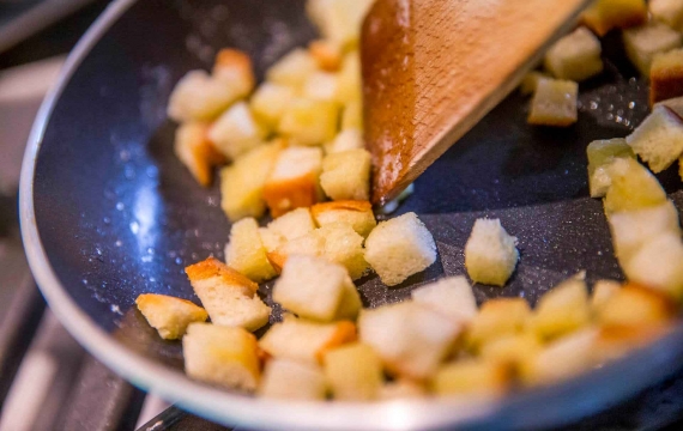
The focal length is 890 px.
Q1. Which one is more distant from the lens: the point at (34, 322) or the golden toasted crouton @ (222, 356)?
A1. The point at (34, 322)

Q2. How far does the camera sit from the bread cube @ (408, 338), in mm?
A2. ~156 mm

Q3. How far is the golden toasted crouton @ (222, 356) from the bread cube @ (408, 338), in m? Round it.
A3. ~0.04 m

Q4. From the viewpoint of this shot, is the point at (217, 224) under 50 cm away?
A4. Yes

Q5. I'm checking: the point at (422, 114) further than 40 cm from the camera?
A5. No

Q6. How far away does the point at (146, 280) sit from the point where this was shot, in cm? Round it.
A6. ~21 cm

